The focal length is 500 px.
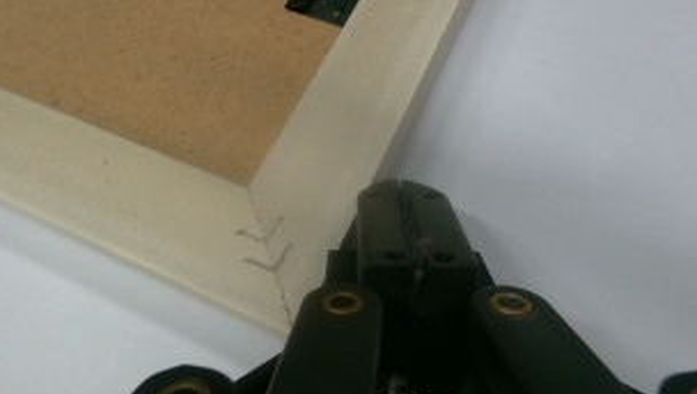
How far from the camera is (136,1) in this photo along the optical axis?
0.164 meters

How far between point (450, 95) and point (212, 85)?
0.226ft

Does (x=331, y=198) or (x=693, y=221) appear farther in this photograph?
(x=693, y=221)

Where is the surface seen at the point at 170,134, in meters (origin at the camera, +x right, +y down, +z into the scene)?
(-0.047, -0.017, 0.132)

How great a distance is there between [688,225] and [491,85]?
65 mm

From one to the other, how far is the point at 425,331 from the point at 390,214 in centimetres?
2.2

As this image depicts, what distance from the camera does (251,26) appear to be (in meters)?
0.154

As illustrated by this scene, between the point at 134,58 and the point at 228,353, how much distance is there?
10.1cm

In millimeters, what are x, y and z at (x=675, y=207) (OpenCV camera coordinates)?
(86, 3, 131)

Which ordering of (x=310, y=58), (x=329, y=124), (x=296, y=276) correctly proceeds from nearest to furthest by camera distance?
(x=296, y=276) < (x=329, y=124) < (x=310, y=58)

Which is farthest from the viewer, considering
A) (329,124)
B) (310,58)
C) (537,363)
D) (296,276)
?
(310,58)

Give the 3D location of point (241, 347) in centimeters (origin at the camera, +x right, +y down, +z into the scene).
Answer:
(-2.0, 2.9, 9.5)

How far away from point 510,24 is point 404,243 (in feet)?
0.359

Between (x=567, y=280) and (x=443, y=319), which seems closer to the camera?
(x=443, y=319)

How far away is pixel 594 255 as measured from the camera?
0.127m

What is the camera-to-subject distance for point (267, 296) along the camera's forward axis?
0.095m

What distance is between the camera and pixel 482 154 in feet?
0.460

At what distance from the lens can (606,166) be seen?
137 mm

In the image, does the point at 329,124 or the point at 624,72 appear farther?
the point at 624,72

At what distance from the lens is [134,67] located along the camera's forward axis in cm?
14.8

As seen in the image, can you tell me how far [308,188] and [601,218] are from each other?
7.9 centimetres

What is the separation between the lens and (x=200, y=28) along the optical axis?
0.156 m

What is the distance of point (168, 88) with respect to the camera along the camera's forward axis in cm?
14.2
